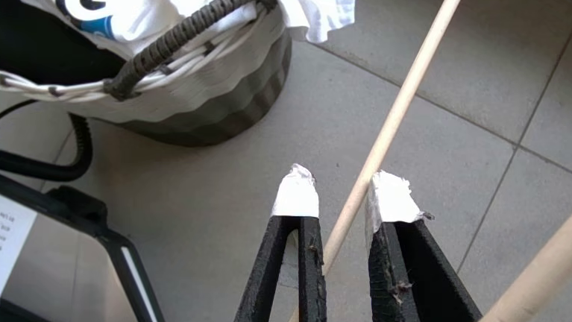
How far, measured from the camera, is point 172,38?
306 mm

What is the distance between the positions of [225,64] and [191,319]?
42.7cm

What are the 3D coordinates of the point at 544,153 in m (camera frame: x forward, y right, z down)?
(0.700, 0.377, -0.011)

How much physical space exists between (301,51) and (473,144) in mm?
288

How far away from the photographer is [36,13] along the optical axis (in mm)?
402

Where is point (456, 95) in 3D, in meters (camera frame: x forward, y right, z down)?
(0.716, 0.250, -0.094)

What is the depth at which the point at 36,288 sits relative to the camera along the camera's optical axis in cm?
45.5

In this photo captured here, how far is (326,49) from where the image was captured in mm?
736

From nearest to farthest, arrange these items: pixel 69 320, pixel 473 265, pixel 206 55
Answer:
pixel 206 55
pixel 69 320
pixel 473 265

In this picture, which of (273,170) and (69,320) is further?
(273,170)

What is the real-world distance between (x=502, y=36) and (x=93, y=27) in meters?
0.584

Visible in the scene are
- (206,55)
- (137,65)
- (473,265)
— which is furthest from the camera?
(473,265)

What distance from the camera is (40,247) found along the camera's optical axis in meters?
0.459

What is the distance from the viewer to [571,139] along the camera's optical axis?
2.294 feet

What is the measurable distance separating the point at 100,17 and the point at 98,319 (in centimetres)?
27.0

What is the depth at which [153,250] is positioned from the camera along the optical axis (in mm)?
706

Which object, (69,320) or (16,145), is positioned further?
(16,145)

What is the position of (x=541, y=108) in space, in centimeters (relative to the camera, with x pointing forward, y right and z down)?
(70.7, 37.3, -7.6)

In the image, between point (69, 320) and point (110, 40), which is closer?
point (110, 40)

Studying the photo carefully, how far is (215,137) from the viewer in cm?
66.7

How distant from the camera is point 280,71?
0.625 meters

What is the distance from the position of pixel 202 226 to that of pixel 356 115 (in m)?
0.276

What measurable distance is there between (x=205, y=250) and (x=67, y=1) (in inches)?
16.26
